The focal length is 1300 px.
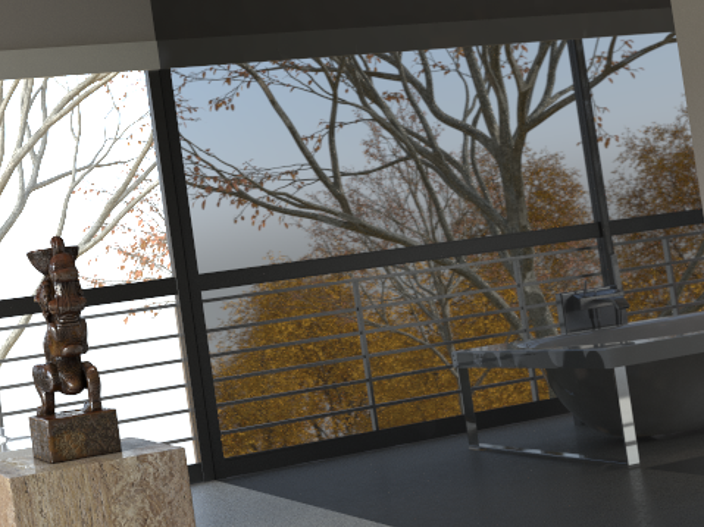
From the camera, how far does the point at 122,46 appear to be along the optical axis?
6.71 meters

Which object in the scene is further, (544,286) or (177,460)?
(544,286)

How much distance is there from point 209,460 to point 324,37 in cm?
271

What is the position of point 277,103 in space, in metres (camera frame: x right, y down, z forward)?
(-0.31, -0.67, 5.43)

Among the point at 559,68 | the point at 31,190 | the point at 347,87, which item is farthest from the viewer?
the point at 31,190

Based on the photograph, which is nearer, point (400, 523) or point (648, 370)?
point (648, 370)

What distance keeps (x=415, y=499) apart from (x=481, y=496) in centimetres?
48

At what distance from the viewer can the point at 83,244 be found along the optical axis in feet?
66.0

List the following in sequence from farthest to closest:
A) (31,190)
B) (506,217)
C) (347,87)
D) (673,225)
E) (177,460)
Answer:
1. (31,190)
2. (347,87)
3. (506,217)
4. (673,225)
5. (177,460)

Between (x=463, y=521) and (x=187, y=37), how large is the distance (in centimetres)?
300

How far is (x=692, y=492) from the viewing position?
11.0 feet

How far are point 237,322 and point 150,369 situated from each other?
253 cm

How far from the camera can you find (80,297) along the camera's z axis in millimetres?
2168

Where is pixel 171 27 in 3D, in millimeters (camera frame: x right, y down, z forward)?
(-917, -1202, 6551)

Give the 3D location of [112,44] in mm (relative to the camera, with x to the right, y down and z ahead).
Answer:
(-1246, -1141, 6692)

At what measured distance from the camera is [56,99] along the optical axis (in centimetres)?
863

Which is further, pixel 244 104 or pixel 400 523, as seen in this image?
pixel 244 104

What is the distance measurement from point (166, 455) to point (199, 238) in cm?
450

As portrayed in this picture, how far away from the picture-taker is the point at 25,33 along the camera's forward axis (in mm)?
6517

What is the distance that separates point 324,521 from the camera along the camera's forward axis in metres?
5.20

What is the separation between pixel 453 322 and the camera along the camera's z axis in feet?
14.2

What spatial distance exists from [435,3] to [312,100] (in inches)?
41.2

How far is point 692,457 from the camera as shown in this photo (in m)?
3.32
